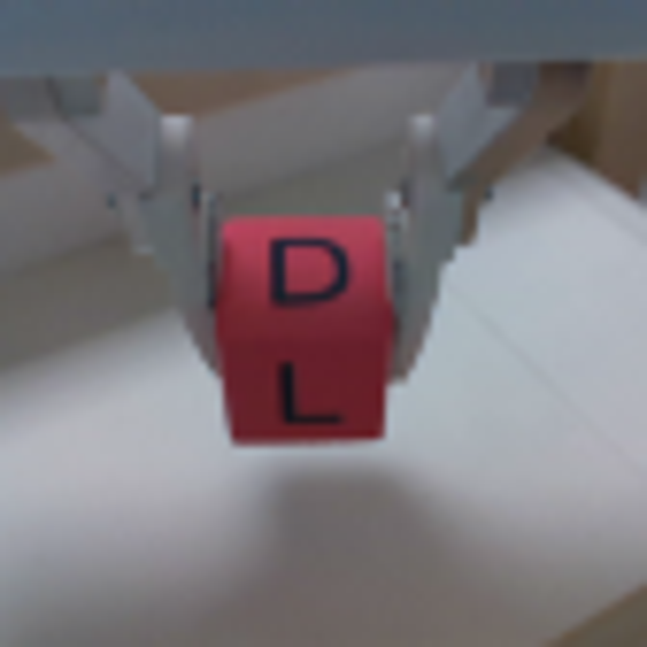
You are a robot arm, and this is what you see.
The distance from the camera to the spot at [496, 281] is 28.5 centimeters.
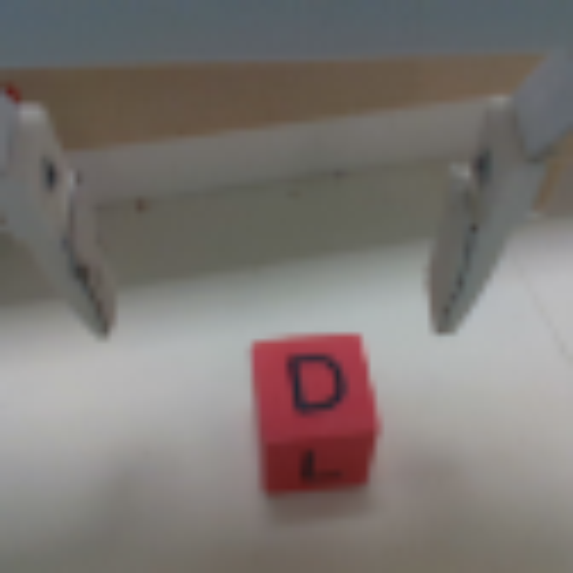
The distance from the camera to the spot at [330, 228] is 29.8 centimeters.
